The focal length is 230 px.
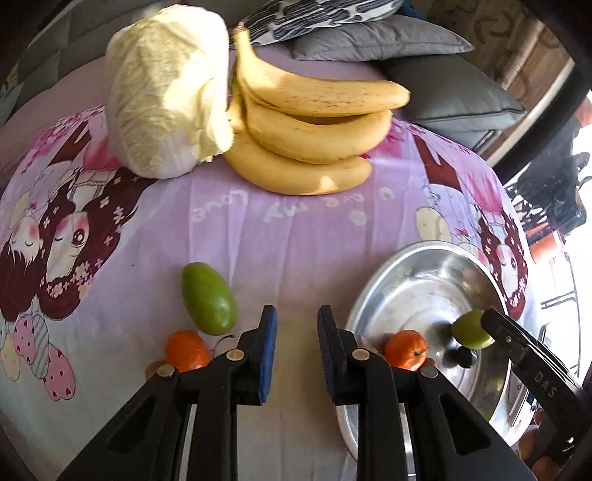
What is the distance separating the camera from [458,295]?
20.3 centimetres

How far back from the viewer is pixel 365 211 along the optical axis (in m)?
0.220

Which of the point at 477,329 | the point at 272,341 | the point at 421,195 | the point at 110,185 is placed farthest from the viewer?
the point at 421,195

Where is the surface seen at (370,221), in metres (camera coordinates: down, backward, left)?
(-0.032, -0.215, -0.075)

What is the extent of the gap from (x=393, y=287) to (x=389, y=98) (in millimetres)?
184

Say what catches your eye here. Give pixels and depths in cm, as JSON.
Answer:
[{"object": "green fruit", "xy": [209, 298], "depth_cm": 14.3}, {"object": "pink cartoon cloth", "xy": [259, 237], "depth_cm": 19.2}, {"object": "cabbage", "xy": [166, 89], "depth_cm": 9.6}, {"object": "orange", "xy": [187, 350], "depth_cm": 12.7}]

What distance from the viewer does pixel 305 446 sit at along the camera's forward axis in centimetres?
13.1

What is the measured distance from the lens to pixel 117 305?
0.148 metres

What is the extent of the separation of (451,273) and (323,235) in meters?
0.148

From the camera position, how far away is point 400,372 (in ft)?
0.233

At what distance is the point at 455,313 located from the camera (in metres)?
0.197

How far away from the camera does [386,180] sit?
0.249m

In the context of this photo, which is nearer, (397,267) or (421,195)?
(397,267)

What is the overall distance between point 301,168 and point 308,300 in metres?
0.118

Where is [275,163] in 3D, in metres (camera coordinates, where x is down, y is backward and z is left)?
(-0.081, -0.192, 0.018)

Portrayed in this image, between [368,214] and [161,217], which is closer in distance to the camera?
[161,217]

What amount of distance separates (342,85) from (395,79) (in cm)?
36.7

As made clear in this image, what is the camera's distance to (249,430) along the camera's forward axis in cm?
13.2
